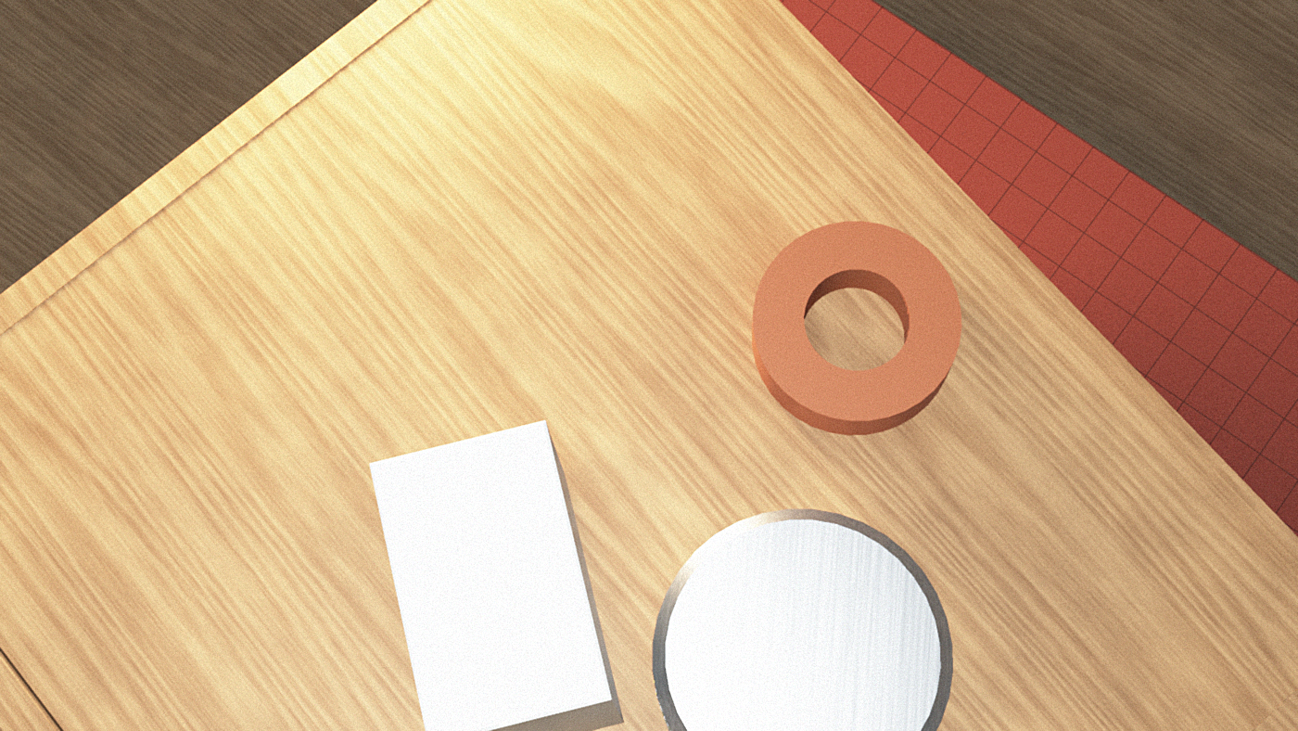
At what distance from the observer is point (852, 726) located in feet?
1.772

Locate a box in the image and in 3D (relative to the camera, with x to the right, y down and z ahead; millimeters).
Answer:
(495, 586), at (-41, 59, 516)

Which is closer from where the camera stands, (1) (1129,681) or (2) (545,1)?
(1) (1129,681)

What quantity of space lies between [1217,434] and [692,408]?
23.13 inches

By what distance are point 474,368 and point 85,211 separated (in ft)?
4.658

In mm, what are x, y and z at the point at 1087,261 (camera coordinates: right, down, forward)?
(255, -61, 1130)

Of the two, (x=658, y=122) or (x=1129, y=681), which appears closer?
(x=1129, y=681)

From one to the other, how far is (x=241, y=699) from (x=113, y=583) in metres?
0.054

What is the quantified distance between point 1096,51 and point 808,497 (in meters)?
1.442

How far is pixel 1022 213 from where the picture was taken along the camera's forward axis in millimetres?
1139

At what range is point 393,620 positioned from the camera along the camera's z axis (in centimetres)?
58.7

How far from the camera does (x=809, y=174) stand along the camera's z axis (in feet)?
2.035

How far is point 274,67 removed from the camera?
1.960 metres

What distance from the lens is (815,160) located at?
622 mm

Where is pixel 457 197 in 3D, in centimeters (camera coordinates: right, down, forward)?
(-6.1, -5.4, 62.2)

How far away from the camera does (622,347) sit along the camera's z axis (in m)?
0.607

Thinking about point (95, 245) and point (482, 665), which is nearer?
point (482, 665)

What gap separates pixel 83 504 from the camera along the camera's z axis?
1.969ft
